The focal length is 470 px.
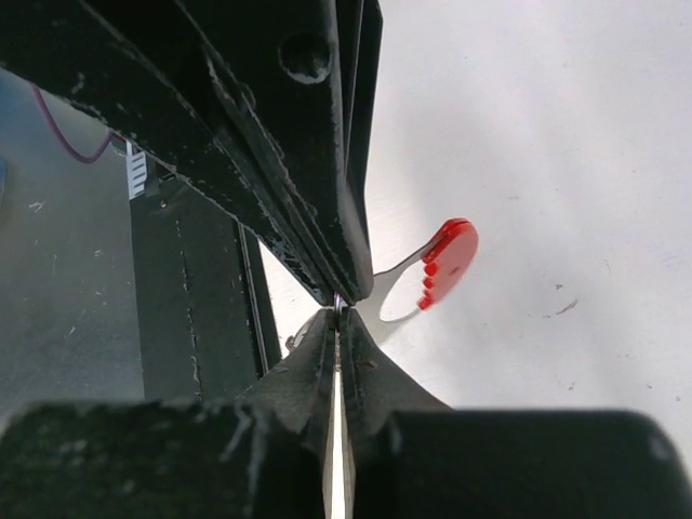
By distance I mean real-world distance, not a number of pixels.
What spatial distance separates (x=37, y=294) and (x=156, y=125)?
58.8 cm

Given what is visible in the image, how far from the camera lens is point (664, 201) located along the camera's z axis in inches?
13.12

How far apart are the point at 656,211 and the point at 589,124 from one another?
8.4 centimetres

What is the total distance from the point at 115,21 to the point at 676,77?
416mm

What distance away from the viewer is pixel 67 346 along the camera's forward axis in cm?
51.4

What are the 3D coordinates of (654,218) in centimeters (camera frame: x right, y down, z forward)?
(22.1, -2.9, 33.3)

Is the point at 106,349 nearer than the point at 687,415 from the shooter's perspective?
No

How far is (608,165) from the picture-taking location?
35.3cm

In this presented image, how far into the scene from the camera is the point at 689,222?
1.064ft

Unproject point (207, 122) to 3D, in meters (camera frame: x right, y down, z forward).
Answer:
(-0.024, -0.023, 0.080)

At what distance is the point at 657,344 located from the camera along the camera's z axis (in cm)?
31.3

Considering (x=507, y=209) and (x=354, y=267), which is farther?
(x=507, y=209)

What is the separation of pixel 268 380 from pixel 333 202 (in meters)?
0.039

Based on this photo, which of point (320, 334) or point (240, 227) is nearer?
point (320, 334)

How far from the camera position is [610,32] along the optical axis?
378mm

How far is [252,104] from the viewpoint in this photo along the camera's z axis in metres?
0.076

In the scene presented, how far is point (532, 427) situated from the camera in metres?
0.032

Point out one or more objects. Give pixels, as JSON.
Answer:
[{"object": "red band", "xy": [447, 260]}]
